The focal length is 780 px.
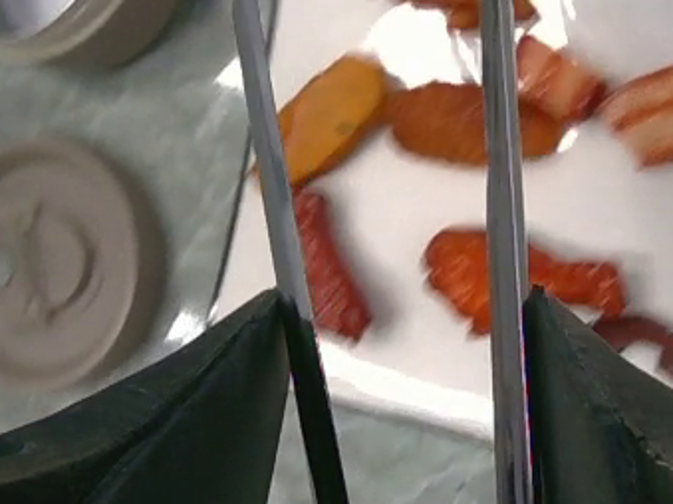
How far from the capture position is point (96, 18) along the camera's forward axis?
32.4 cm

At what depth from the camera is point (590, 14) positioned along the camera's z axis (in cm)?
27.5

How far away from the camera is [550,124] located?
27.6 cm

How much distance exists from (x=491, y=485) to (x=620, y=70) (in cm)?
16.5

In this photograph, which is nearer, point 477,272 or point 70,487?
point 70,487

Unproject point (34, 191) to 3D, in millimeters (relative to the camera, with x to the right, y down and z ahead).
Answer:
(-136, -28, 373)

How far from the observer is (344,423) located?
32.7 centimetres

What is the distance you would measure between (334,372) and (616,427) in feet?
0.764

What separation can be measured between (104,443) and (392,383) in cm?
22.7

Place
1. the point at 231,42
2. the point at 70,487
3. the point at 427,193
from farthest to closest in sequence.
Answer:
the point at 231,42 > the point at 427,193 > the point at 70,487

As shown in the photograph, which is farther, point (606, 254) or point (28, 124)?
point (28, 124)

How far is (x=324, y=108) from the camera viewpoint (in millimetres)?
303

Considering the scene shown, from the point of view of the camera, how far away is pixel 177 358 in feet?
0.372

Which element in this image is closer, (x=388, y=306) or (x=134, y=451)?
(x=134, y=451)

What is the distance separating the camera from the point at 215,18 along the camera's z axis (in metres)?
0.351

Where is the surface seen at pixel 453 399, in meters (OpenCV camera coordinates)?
(0.044, 0.055, 0.292)

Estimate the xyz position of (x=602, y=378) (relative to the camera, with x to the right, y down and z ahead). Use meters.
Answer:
(0.034, 0.016, 0.097)

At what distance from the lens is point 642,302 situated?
0.266 meters

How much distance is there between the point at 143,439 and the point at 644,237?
225mm

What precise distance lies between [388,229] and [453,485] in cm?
10.4

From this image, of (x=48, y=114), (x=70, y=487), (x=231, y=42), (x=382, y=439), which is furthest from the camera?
(x=48, y=114)

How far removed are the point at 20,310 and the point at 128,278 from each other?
0.185 feet

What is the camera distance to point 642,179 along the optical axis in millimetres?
268
